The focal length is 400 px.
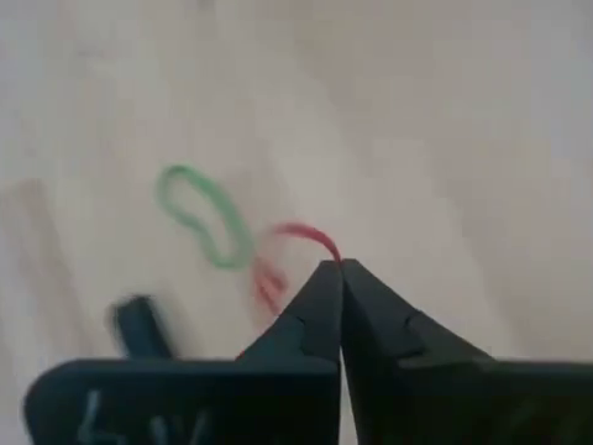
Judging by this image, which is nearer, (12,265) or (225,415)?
(225,415)

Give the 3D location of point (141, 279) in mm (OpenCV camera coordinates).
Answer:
(-92, 34, 236)

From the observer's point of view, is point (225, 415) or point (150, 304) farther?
point (150, 304)

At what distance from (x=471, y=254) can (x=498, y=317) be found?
40mm

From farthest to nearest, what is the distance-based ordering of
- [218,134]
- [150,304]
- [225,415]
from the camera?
1. [218,134]
2. [150,304]
3. [225,415]

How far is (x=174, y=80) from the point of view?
0.842ft

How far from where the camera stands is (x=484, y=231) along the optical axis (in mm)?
247

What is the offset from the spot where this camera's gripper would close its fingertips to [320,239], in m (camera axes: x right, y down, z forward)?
(0.005, -0.007, 0.134)

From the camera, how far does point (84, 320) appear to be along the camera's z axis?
0.231m

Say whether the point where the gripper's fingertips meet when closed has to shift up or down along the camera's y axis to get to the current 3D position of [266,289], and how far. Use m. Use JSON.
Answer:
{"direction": "down", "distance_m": 0.023}

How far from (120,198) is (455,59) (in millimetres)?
235

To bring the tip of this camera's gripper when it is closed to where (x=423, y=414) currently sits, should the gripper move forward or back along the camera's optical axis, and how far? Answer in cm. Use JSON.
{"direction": "back", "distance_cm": 6.1}

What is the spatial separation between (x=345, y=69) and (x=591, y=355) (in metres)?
0.231

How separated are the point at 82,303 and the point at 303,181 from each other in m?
0.151

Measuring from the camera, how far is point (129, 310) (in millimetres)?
220

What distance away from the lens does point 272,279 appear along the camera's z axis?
0.238 meters

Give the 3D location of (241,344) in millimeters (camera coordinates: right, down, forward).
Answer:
(-32, 71, 232)

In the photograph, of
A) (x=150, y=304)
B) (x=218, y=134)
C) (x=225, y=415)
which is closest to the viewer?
(x=225, y=415)

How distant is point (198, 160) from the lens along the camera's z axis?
24.9 cm

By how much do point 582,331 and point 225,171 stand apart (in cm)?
23.7

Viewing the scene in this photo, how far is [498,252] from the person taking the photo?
0.804 ft

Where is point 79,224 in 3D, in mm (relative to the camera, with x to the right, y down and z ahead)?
(-132, 1, 240)

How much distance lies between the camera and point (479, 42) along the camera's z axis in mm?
267

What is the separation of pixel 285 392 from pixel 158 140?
0.242m

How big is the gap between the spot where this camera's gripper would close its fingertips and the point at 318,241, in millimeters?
133

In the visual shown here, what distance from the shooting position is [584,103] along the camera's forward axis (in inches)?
10.35
